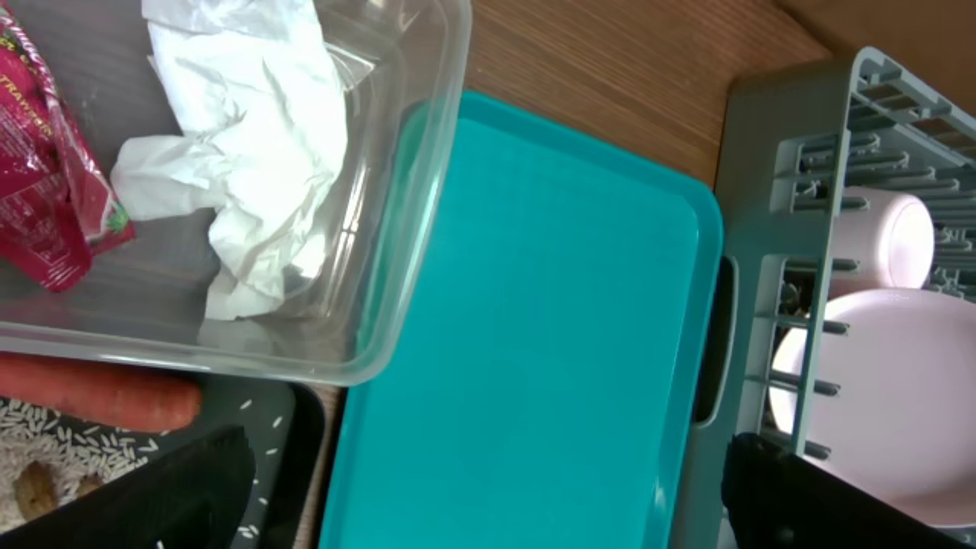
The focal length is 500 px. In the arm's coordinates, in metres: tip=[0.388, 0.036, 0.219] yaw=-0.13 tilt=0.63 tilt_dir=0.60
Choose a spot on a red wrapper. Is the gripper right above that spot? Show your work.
Red wrapper: at (63, 214)
Going straight down, the gripper lands at: (307, 313)
Gap right in the image ≈ -0.105 m
Gap up in the image ≈ 0.052 m
Image right, in the arm's axes = (cos(yaw), sin(yaw)) = (cos(-0.13), sin(-0.13)) = (0.992, -0.130)
Image up, in the arm's axes = (-sin(yaw), cos(yaw)) = (0.130, 0.992)
Move = gap right × image right + gap up × image up = -0.105 × (0.992, -0.130) + 0.052 × (0.130, 0.992) = (-0.097, 0.065) m
Goal = tip + move = (0.388, 0.036) + (-0.097, 0.065) = (0.291, 0.101) m
Length of the move = √((-0.097)² + 0.065²) = 0.117 m
Lined up (within 0.02 m)? 0.117 ≥ 0.02, so no
